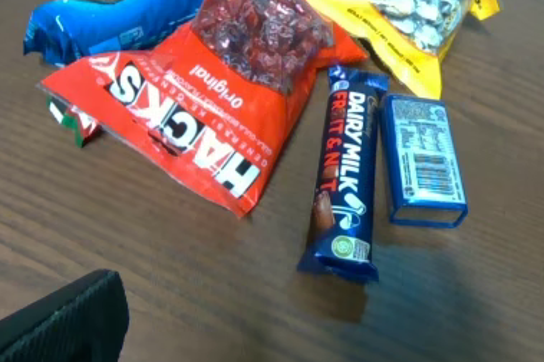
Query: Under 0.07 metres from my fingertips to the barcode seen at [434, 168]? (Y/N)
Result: N
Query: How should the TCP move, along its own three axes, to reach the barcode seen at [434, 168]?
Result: 0.053 metres to the right, then 0.058 metres down, then 0.148 metres forward
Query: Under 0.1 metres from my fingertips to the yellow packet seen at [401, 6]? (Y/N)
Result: N
